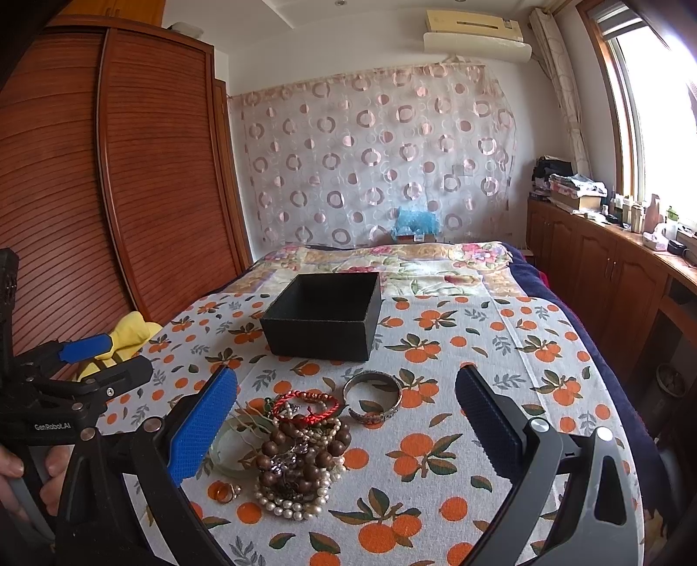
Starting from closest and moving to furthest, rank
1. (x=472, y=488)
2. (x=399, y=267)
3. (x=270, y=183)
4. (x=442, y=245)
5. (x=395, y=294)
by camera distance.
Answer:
1. (x=472, y=488)
2. (x=395, y=294)
3. (x=399, y=267)
4. (x=442, y=245)
5. (x=270, y=183)

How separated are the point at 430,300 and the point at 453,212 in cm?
185.0

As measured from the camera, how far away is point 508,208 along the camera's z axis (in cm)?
181.5

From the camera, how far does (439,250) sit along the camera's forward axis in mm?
1377

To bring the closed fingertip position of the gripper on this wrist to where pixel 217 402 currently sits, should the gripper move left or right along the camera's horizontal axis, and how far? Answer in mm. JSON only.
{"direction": "left", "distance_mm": 51}

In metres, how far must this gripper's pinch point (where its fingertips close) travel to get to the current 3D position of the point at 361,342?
0.162

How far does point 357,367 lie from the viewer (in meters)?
0.297

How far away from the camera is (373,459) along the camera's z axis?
192 millimetres

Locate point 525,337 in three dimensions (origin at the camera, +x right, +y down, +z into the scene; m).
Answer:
(0.230, 0.056, 0.289)

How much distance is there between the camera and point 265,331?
12.35 inches

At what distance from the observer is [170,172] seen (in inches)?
35.08

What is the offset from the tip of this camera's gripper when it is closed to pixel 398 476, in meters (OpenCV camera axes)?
(0.040, 0.108, 0.045)

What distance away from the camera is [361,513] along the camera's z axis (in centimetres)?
14.8

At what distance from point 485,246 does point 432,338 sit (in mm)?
1278

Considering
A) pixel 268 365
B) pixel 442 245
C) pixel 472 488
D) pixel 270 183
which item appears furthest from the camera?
pixel 270 183

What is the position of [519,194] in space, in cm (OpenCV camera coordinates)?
(140.2, -80.8, 175.8)

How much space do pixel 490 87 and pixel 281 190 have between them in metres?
1.992

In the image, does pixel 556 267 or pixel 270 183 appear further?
pixel 270 183

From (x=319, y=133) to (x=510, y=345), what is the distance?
214.0 centimetres

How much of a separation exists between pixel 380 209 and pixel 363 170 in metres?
0.351

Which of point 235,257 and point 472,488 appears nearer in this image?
point 472,488

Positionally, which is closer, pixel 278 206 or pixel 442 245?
pixel 442 245

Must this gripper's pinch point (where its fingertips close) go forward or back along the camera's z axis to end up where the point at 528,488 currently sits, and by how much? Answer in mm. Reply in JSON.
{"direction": "back", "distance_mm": 91}

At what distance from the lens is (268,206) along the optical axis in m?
2.249

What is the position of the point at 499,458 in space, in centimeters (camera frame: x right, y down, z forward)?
(4.7, 5.1, 6.2)

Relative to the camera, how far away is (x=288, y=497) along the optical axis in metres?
0.155

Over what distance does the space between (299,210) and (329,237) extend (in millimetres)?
356
